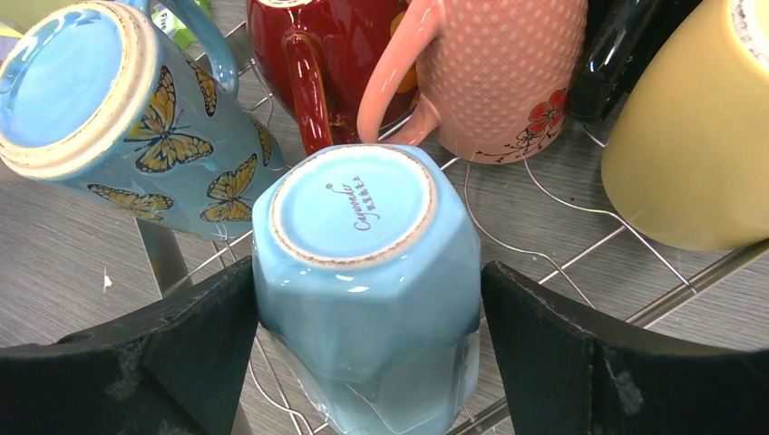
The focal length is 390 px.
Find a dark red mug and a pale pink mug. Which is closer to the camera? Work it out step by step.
Dark red mug: at (318, 38), depth ≈ 18.7 cm
Pale pink mug: at (495, 49), depth ≈ 14.4 cm
Compare the depths: 14.4 < 18.7
Closer: pale pink mug
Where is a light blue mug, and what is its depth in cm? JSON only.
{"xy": [131, 131], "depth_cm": 15.1}
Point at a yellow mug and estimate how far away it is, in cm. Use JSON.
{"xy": [685, 165], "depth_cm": 13.0}
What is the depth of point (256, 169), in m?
0.223
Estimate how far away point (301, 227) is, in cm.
10.8
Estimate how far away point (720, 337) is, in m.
0.205
